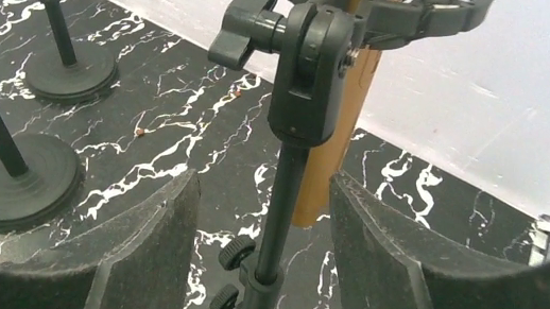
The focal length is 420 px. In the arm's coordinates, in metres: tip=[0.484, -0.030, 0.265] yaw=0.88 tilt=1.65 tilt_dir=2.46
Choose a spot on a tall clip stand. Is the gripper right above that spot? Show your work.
Tall clip stand: at (320, 38)
Spot straight below the gripper: (262, 180)
Gap right in the picture ≈ 0.008 m
Gap up in the picture ≈ -0.003 m
Picture right, in the arm's axes = (cos(yaw), sin(yaw)) = (cos(0.88), sin(0.88)) = (0.637, 0.771)
Picture up, in the arm's axes = (-sin(yaw), cos(yaw)) = (-0.771, 0.637)
Move = gap right · picture right + gap up · picture up = 0.008 · (0.637, 0.771) + (-0.003) · (-0.771, 0.637) = (0.007, 0.004) m
Target = tip + move = (0.484, -0.030) + (0.007, 0.004) = (0.491, -0.026) m
Length of the move = √(0.007² + 0.004²) = 0.008 m
Lined up (within 0.02 m)? 0.008 < 0.02, so yes
